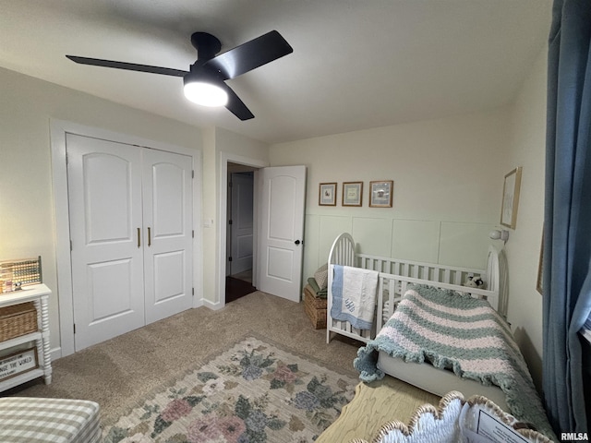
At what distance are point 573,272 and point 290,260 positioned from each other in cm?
285

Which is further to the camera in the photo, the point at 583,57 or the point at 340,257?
the point at 340,257

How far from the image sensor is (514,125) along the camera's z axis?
1857 millimetres

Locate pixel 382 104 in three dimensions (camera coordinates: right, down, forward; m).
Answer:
(0.79, -1.06, 2.08)

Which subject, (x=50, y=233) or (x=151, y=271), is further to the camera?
(x=151, y=271)

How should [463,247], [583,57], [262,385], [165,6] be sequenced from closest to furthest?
[583,57] → [165,6] → [262,385] → [463,247]

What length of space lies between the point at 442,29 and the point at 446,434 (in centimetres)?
170

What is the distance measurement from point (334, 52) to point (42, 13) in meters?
1.51

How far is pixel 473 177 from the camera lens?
7.32 ft

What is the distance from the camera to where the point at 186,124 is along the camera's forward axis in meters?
2.71

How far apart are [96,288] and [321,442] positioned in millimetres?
2481

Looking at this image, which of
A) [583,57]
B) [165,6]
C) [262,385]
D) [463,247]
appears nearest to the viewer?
[583,57]

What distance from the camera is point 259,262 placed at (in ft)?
12.1

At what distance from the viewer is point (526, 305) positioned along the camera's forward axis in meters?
1.22

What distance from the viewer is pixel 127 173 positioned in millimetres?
2303

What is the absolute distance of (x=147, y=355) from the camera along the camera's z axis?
2.04 meters

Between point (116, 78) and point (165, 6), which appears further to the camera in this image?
point (116, 78)

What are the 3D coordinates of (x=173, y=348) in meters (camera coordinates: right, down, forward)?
(-1.15, 1.19, 2.14)

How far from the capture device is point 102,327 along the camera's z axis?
2.22 metres

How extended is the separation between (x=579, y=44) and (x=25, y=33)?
8.05ft

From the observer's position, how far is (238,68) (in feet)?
3.93

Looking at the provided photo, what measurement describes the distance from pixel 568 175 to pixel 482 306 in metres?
1.01

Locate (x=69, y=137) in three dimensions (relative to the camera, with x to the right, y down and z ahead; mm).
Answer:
(-1928, -722, 1951)
